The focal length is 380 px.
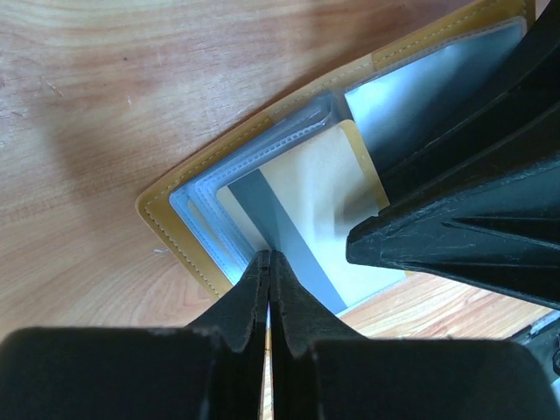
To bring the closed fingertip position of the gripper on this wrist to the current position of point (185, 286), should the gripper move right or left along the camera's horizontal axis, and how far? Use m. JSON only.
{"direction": "left", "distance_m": 0.035}

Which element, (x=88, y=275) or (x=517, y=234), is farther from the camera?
(x=88, y=275)

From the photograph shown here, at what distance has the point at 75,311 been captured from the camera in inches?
5.51

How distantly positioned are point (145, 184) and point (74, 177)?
0.074 feet

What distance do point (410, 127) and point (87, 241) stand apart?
125 millimetres

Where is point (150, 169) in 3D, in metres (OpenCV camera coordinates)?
(-0.045, -0.014, 0.131)

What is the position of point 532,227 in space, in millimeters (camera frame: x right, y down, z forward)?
(77, 5, 116)

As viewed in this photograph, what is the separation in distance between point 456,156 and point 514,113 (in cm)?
2.1

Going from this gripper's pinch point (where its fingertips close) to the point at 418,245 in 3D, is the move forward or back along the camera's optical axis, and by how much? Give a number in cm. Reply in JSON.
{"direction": "back", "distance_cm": 2.0}

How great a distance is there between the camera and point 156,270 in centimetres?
14.8

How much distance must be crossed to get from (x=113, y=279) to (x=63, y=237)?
25 mm

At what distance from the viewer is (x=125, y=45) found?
4.45 inches

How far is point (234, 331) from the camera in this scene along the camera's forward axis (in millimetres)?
73

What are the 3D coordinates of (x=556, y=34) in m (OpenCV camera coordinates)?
(0.079, -0.050, 0.109)

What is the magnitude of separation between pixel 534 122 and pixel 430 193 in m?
0.032

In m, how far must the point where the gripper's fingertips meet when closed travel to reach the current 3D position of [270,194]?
0.029

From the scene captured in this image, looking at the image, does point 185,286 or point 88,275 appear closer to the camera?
point 88,275

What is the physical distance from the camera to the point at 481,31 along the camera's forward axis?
12.9 cm

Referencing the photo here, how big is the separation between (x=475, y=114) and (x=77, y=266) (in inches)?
5.72

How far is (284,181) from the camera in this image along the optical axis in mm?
132

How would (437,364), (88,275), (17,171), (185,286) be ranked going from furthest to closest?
1. (185,286)
2. (88,275)
3. (17,171)
4. (437,364)

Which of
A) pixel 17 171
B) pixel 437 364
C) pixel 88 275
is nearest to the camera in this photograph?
pixel 437 364

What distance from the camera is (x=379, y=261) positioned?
0.135m

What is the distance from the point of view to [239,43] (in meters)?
0.127

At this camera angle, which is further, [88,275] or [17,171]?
[88,275]

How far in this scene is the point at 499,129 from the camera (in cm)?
12.2

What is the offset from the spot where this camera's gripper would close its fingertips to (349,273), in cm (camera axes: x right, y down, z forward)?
(3.4, 0.8, 0.9)
